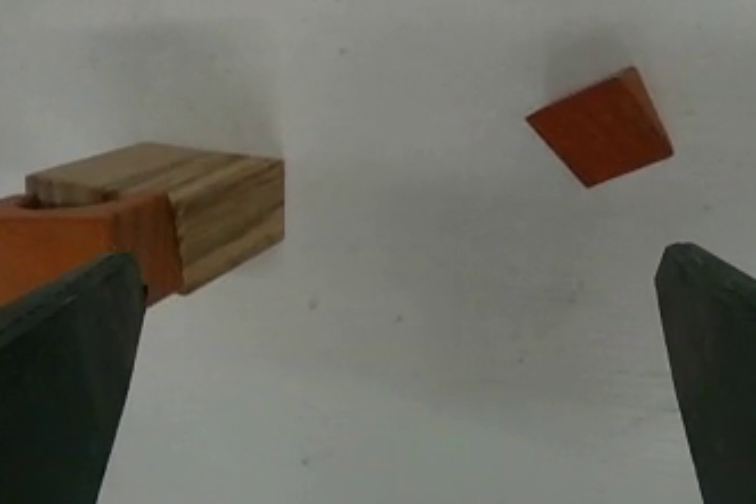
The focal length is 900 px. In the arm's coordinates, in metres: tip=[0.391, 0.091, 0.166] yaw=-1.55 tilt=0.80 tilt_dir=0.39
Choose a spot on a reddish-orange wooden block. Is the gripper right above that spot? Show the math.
Reddish-orange wooden block: at (604, 133)
Spot straight below the gripper: (560, 160)
Offset right in the image ~ 0.012 m
Offset up in the image ~ 0.009 m
Image right, in the arm's axes = (cos(yaw), sin(yaw)) = (cos(-1.55), sin(-1.55)) = (0.021, -1.000)
Image up, in the arm's axes = (-sin(yaw), cos(yaw)) = (1.000, 0.021)
Move = offset right * image right + offset up * image up = 0.012 * (0.021, -1.000) + 0.009 * (1.000, 0.021) = (0.009, -0.012) m
New position = tip + move = (0.391, 0.091) + (0.009, -0.012) = (0.400, 0.079) m
Length of the move = sqrt(0.009**2 + (-0.012)**2) = 0.015 m
Lined up (within 0.02 m)? 0.015 < 0.02, so yes
